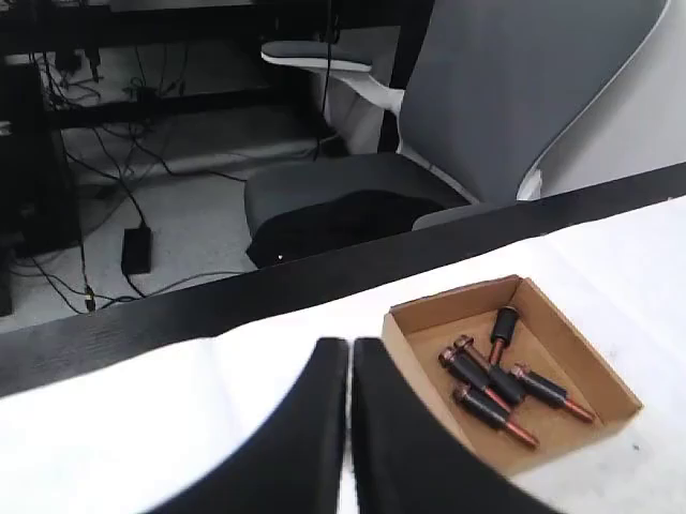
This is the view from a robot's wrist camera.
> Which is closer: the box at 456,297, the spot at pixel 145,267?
The box at 456,297.
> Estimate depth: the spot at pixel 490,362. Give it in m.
Roughly 0.475 m.
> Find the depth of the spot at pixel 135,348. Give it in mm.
Roughly 462 mm.
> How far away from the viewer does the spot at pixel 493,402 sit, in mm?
Roughly 436 mm.
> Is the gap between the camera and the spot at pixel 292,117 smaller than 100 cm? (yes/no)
No.
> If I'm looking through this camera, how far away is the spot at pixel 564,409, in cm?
Roughly 44.7 cm.
